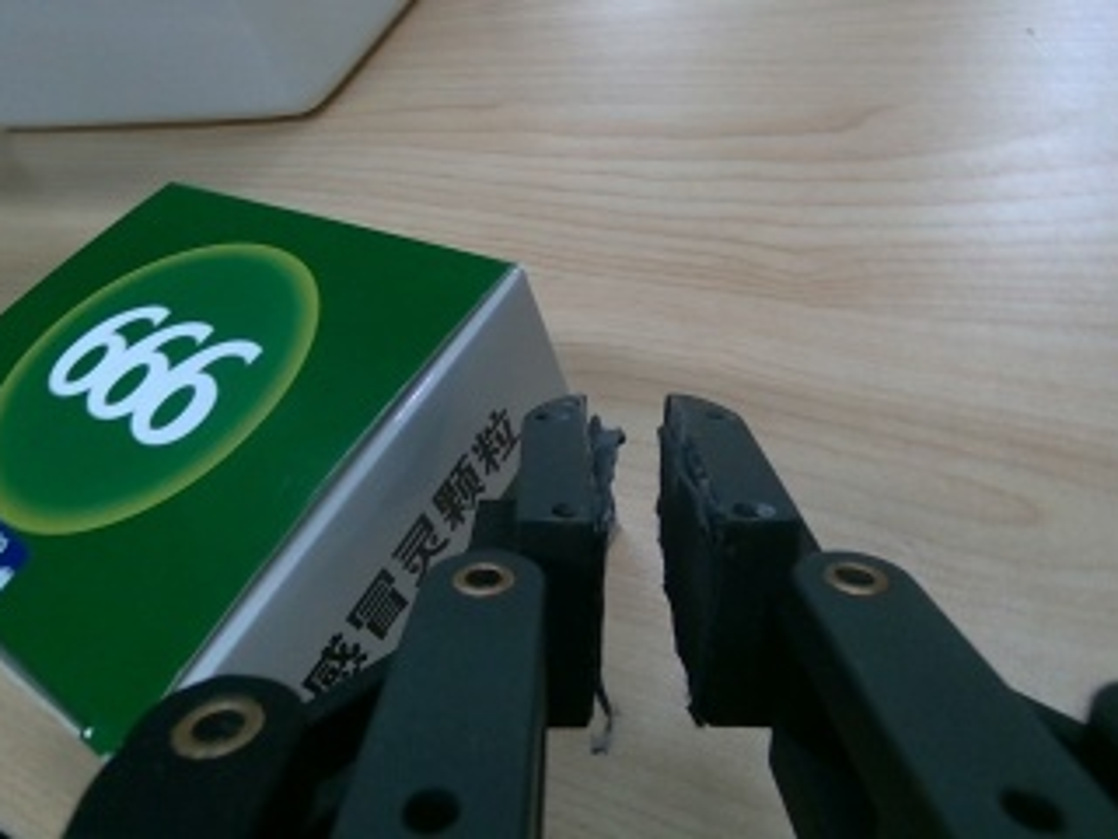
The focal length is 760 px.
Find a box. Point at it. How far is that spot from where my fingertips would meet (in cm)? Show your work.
Where the fingertips would meet: pixel (624, 463), depth ~ 11.2 cm
Box: pixel (172, 484), depth ~ 11.9 cm
Ahead = object depth - fingertip depth = 11.9 - 11.2 = 0.7 cm
Right of the fingertips ~ -7.0 cm
Down from the fingertips ~ 0.4 cm
Total distance = sqrt(ahead**2 + right**2 + down**2) = sqrt(0.7**2 + (-7.0)**2 + 0.4**2) = 7.0 cm
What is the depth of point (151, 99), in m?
0.326
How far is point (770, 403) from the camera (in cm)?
17.2
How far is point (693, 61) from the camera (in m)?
0.268
